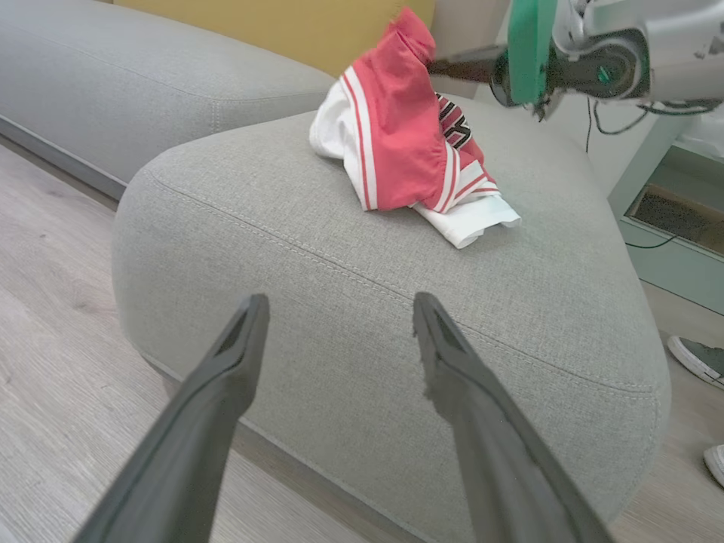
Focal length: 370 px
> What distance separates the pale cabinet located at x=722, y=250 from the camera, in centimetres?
I'd estimate 120.1 cm.
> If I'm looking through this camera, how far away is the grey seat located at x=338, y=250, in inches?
Roughly 11.9 in from the viewpoint.
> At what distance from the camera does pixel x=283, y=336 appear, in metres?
0.315 m from the camera.
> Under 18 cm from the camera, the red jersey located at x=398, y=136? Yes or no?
No.
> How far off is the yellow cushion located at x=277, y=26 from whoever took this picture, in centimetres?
It's roughly 107.2 cm from the lens.
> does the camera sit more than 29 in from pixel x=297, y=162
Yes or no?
No.
